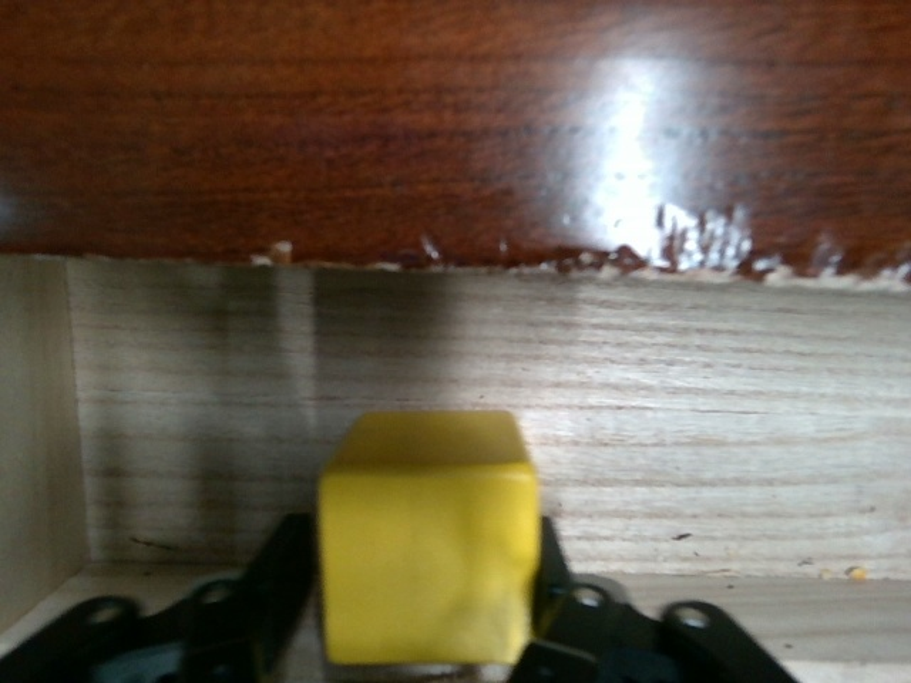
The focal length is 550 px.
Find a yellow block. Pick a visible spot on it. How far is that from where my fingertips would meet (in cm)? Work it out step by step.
Where the fingertips would meet: at (422, 544), depth ≈ 16.4 cm
Yellow block: at (429, 494), depth ≈ 12.4 cm
Forward = object depth - fingertip depth = 12.4 - 16.4 = -4.0 cm
Right of the fingertips ≈ 0.4 cm
Down from the fingertips ≈ -2.6 cm
Straight-line distance = sqrt(forward^2 + right^2 + down^2) = sqrt((-4.0)^2 + 0.4^2 + (-2.6)^2) = 4.8 cm
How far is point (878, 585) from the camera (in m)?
0.176
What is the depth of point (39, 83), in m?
0.077
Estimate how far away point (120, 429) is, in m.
0.171
